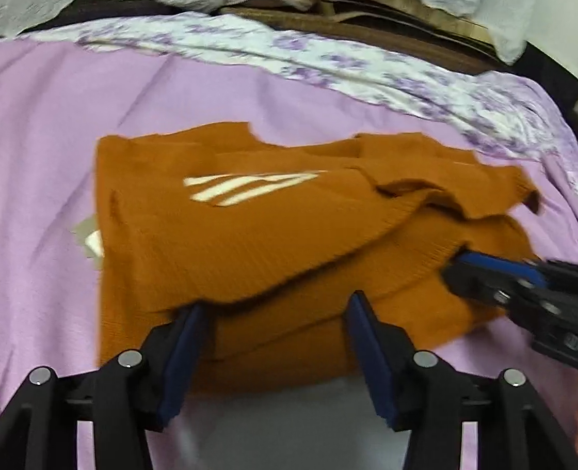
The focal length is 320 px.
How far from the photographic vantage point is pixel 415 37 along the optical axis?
0.53 metres

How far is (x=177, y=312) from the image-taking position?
0.12 m

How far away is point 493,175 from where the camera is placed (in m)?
0.19

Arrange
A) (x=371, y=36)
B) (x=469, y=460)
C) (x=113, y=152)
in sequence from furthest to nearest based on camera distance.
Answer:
1. (x=371, y=36)
2. (x=113, y=152)
3. (x=469, y=460)

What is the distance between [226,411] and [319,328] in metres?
0.06

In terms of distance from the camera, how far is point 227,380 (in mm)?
128

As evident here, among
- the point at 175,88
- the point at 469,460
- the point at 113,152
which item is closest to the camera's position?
the point at 469,460

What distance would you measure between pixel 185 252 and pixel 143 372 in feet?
0.20

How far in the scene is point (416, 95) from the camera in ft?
1.11

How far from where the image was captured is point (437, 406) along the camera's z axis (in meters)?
0.06

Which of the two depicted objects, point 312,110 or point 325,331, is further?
point 312,110

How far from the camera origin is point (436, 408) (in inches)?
2.38

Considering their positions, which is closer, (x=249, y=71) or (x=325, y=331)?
(x=325, y=331)

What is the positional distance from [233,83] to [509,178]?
260mm

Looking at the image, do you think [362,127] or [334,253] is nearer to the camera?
[334,253]

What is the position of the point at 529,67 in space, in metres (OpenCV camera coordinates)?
(0.660, -0.438, 0.585)

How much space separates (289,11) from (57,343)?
0.59 metres

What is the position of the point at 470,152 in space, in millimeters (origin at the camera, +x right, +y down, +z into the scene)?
(190, -83, 283)

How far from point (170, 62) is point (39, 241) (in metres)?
0.23

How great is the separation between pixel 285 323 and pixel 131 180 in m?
0.12

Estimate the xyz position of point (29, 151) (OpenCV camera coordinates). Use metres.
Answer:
(-0.215, -0.067, 0.192)

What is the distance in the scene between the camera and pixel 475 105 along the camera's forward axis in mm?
369

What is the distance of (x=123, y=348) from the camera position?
107mm
